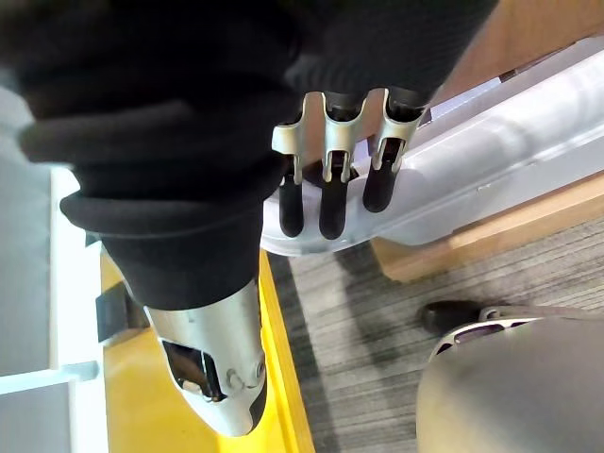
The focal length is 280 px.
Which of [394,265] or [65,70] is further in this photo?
[394,265]

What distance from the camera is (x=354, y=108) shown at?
105 mm

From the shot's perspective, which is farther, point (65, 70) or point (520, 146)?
point (520, 146)

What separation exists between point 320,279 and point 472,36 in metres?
0.63

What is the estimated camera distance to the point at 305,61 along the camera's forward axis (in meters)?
0.05

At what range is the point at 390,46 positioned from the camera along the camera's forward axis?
0.174 feet

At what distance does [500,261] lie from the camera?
0.52 m

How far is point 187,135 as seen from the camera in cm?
4.6

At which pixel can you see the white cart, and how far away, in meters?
(491, 160), 0.140 meters

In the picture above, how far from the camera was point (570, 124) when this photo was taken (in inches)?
5.04

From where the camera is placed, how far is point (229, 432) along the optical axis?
92mm

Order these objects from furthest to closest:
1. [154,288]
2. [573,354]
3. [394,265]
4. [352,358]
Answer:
[352,358] → [394,265] → [573,354] → [154,288]

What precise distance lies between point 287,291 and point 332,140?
24.27 inches

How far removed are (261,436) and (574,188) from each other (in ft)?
1.81

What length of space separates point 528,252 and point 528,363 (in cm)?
47.3

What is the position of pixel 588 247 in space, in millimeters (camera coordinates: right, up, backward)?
(488, -19, -468)

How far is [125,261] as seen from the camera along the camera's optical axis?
2.38 inches

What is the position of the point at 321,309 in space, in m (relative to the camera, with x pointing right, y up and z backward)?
(0.060, -0.168, -0.658)
